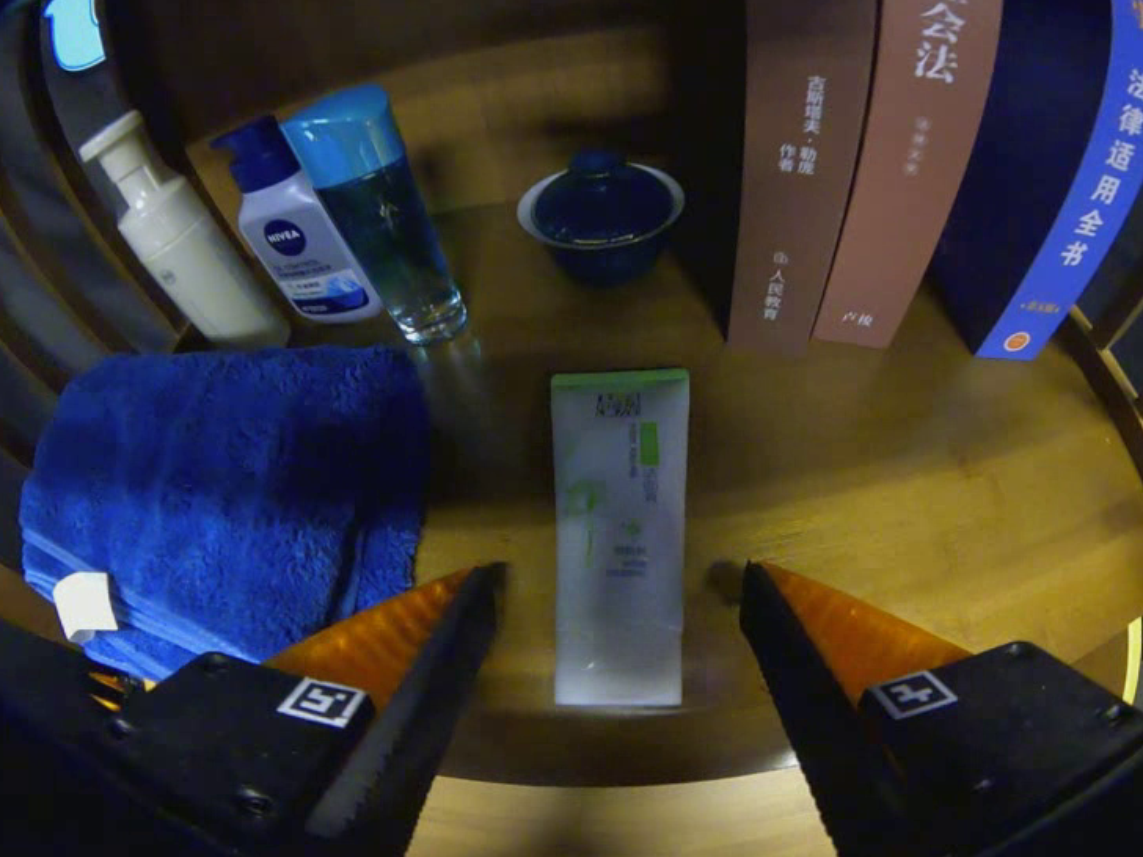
[request] For someone being photographed and looking back at this camera, is the folded blue towel at (231, 481) on their right or left?
[reply] Right.
[request] Would the folded blue towel at (231, 481) be on the left or right hand side of a person facing the camera head-on?
[reply] Right.
